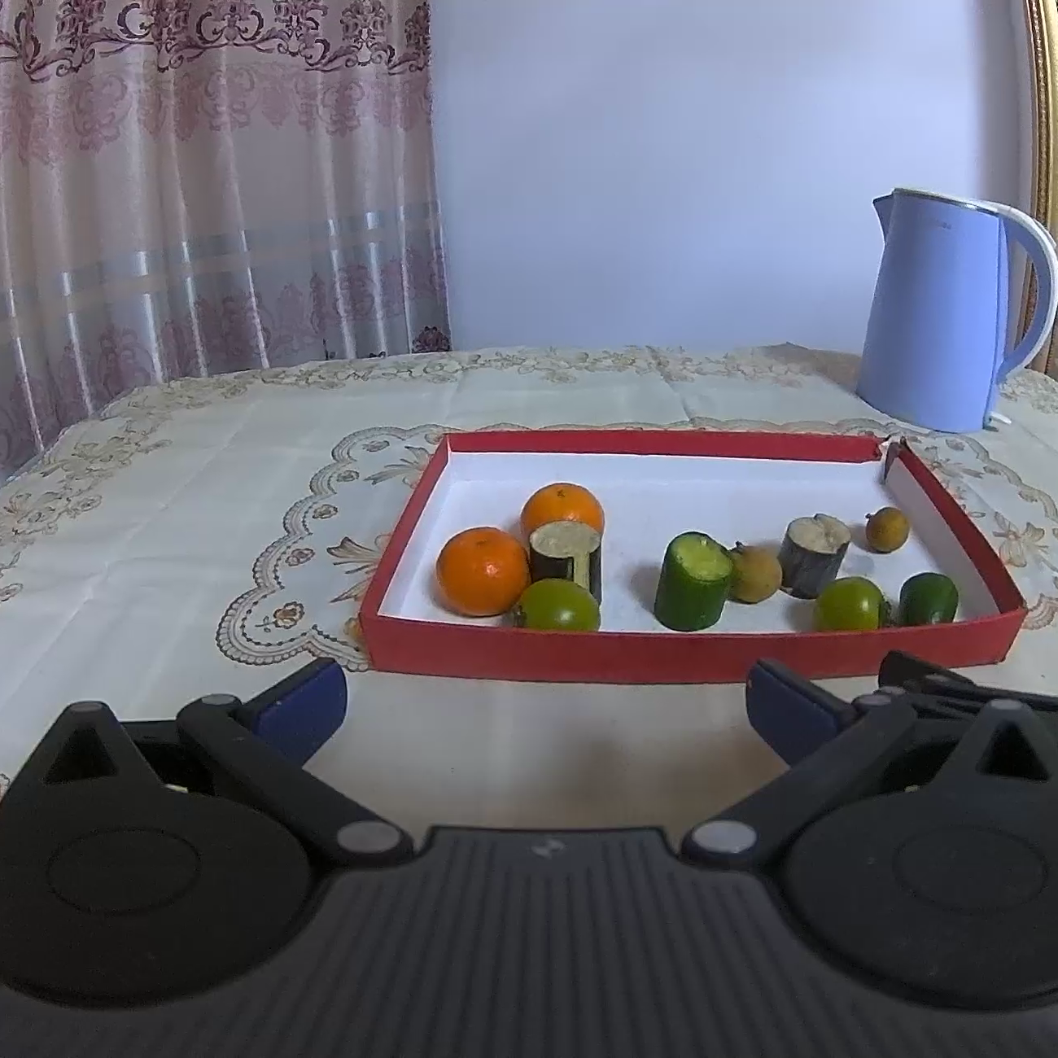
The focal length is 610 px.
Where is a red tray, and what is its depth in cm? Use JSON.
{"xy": [422, 640], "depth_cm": 24.0}
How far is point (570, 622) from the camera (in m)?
0.246
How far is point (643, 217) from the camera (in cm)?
108.9
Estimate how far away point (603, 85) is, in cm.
96.8
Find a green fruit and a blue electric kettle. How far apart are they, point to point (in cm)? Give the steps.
Green fruit: pixel (553, 604), depth ≈ 24.9 cm
Blue electric kettle: pixel (937, 358), depth ≈ 47.1 cm
Difference in the image plane ≈ 40.8 cm
Depth difference = 47.1 - 24.9 = 22.2 cm
Distance = √(difference in the image plane² + depth difference²) = √(40.8² + 22.2²) = 46.4 cm
